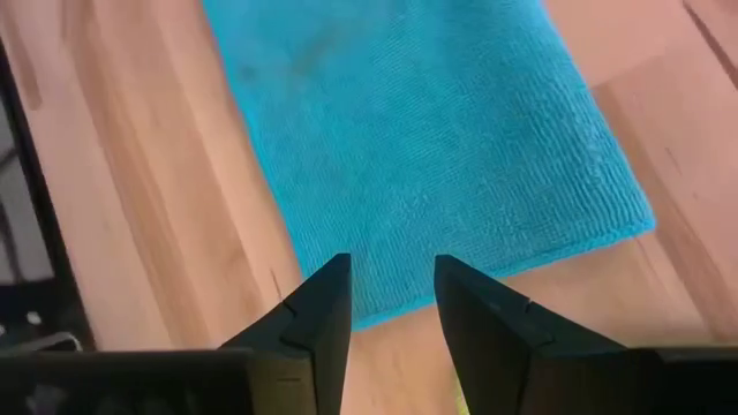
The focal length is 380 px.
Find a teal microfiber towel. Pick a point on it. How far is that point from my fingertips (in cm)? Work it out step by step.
Where the fingertips would meet: at (403, 269), depth ≈ 10.9 cm
Teal microfiber towel: at (436, 149), depth ≈ 16.4 cm
Ahead = object depth - fingertip depth = 16.4 - 10.9 = 5.5 cm
Right of the fingertips ≈ 2.0 cm
Down from the fingertips ≈ -4.3 cm
Distance = √(ahead² + right² + down²) = √(5.5² + 2.0² + (-4.3)²) = 7.3 cm
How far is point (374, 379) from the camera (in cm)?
17.9
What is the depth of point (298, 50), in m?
0.189
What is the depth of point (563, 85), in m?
0.144
